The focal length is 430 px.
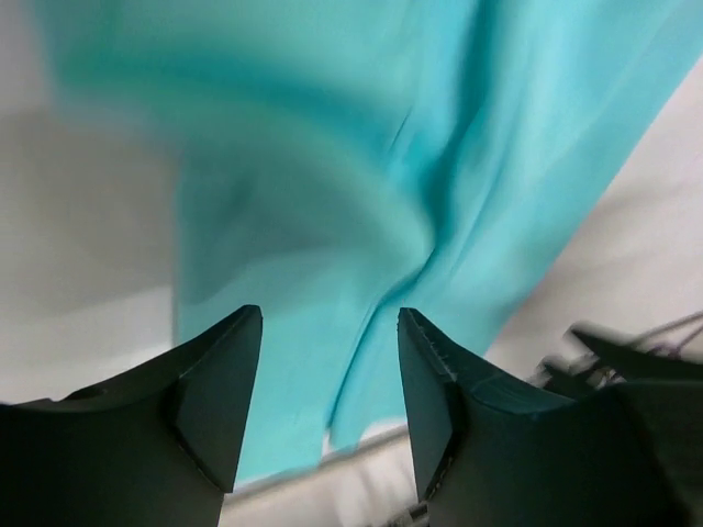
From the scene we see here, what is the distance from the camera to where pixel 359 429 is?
36.9 cm

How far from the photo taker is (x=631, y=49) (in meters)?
0.167

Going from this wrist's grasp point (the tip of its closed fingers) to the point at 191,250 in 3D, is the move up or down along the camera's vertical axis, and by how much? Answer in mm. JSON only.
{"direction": "up", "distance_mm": 23}

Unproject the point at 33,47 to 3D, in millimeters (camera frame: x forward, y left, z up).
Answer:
(92, 67, 48)

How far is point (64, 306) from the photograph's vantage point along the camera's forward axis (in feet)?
0.487

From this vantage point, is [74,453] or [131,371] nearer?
[74,453]

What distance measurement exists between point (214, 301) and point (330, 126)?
0.086 m

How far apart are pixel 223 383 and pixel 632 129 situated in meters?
0.220

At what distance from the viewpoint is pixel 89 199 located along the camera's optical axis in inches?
4.85

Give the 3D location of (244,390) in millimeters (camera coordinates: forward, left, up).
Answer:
(126, 29, -36)

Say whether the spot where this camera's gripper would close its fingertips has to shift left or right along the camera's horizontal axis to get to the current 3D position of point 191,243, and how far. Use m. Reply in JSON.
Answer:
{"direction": "left", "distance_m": 0.047}

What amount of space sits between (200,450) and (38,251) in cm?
8.5

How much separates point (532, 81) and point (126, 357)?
195mm

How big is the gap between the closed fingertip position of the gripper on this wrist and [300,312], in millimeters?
60

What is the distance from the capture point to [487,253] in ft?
0.784

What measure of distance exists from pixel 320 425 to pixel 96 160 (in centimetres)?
26.4

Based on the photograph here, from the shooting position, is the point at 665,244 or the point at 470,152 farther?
the point at 665,244

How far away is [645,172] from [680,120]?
0.112 feet

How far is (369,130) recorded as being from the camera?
144 millimetres

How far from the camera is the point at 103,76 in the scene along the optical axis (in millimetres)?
101

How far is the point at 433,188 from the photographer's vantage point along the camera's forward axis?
0.179 metres

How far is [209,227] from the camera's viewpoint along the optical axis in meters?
0.148

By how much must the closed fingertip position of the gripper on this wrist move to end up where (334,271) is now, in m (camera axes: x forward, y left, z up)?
(0.045, -0.001, 0.015)

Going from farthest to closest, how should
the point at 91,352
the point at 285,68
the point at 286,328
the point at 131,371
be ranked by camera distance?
the point at 286,328
the point at 91,352
the point at 285,68
the point at 131,371

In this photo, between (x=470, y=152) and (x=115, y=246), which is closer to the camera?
(x=115, y=246)

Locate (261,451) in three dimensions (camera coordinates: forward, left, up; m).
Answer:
(0.320, 0.060, -0.137)

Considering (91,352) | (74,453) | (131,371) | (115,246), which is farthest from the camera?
(91,352)
